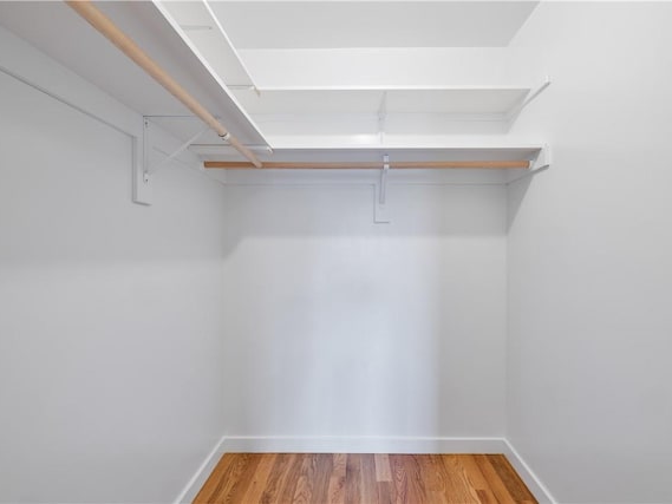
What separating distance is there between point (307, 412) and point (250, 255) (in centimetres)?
103

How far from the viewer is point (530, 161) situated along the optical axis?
1.71m

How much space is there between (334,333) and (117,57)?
1.70m

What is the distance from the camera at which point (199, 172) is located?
1.84 meters

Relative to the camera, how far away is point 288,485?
1863 millimetres

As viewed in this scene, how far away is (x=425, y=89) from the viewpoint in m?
1.76

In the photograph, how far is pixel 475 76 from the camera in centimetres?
205

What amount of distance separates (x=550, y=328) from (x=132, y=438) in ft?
5.74

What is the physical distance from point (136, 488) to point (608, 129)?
2.10 metres

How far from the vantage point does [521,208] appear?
6.16ft

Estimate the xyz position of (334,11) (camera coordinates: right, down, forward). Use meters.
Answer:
(0.00, -1.20, 1.76)

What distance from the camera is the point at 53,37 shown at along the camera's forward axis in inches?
34.0

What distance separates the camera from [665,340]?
3.14 ft

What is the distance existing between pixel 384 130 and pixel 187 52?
4.53 feet

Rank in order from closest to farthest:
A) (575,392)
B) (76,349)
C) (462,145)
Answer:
(76,349) → (575,392) → (462,145)

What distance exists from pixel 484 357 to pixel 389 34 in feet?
6.35

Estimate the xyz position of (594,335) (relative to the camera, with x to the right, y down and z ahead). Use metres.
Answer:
(0.94, 0.31, 1.26)

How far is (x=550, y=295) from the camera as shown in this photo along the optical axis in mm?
1564

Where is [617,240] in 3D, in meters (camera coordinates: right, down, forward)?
(0.93, -0.04, 1.14)

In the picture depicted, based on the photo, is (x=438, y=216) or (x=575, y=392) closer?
(x=575, y=392)

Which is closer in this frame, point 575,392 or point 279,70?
point 575,392

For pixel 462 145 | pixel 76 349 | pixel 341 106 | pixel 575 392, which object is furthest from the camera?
pixel 341 106

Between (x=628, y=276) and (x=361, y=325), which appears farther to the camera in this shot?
(x=361, y=325)
